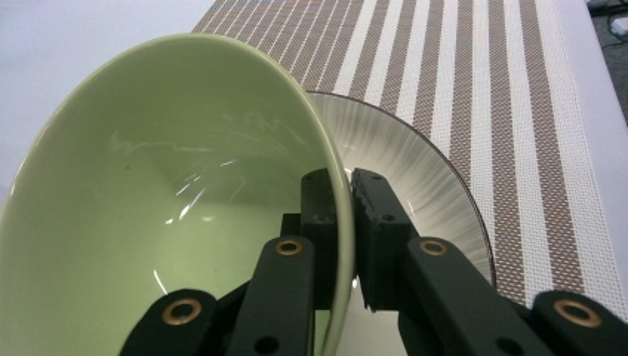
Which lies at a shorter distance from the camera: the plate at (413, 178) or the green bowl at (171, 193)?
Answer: The green bowl.
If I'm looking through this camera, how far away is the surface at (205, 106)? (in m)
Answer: 0.110m.
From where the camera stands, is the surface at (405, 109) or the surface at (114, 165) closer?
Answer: The surface at (114, 165).
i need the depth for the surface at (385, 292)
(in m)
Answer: 0.072m.
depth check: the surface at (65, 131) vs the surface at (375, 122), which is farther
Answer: The surface at (375, 122).
